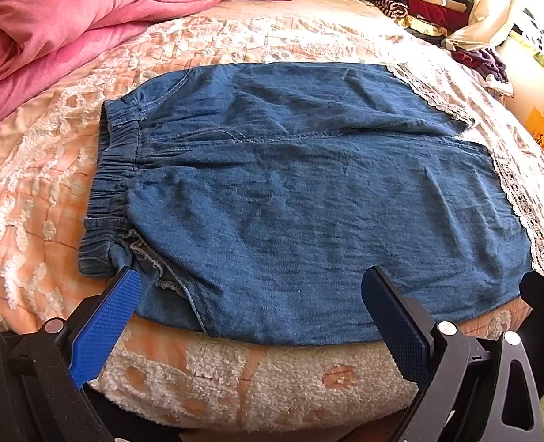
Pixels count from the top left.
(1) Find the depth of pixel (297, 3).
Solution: 81.4 centimetres
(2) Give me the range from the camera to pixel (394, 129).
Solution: 27.7 centimetres
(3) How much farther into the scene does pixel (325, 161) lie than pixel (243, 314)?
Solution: 7.6 centimetres
